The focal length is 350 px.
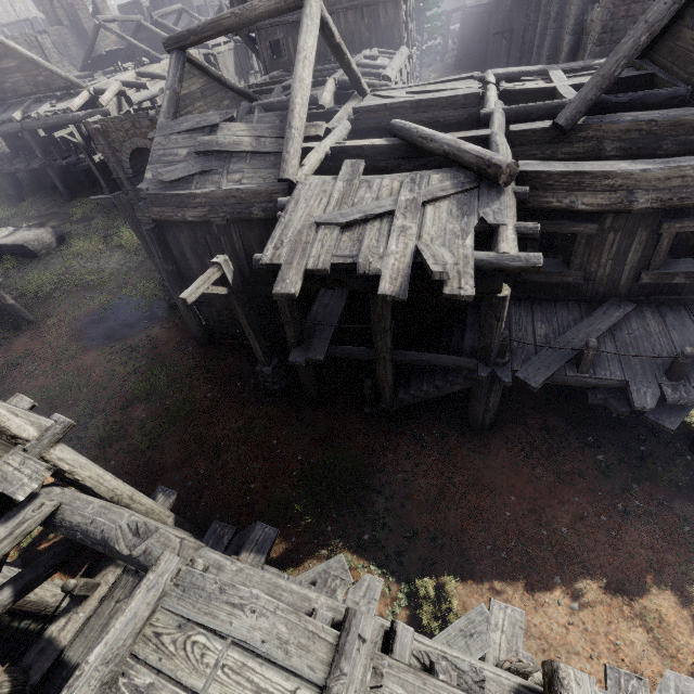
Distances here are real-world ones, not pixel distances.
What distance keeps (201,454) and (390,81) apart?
15556mm

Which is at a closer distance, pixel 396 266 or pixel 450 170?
pixel 396 266

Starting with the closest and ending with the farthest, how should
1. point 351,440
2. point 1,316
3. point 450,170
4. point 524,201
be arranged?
point 524,201 → point 450,170 → point 351,440 → point 1,316

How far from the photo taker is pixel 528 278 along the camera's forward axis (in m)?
8.29

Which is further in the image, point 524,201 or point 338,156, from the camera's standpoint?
point 338,156

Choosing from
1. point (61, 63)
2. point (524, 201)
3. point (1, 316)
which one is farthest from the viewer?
point (61, 63)

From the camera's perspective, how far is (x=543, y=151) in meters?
8.55

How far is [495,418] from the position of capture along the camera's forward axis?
29.8 ft

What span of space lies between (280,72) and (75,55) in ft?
166

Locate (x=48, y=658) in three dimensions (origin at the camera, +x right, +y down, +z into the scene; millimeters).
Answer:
(-4661, 4864, 5414)

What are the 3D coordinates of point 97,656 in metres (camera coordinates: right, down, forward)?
(-2.35, 2.91, 3.26)

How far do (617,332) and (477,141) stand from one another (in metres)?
5.65

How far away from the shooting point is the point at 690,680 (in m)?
4.69

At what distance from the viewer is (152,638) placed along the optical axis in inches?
136

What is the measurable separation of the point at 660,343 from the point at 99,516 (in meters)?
10.6

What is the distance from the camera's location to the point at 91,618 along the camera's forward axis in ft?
19.3

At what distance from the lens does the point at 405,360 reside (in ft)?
26.8

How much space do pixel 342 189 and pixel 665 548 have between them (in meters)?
9.81

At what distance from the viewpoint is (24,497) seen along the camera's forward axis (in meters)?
4.35

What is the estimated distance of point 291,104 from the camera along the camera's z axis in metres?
8.48

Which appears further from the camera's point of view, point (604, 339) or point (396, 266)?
point (604, 339)

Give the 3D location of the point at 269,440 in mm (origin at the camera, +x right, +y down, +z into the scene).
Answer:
(-2236, 2705, 10008)

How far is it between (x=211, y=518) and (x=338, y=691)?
678cm
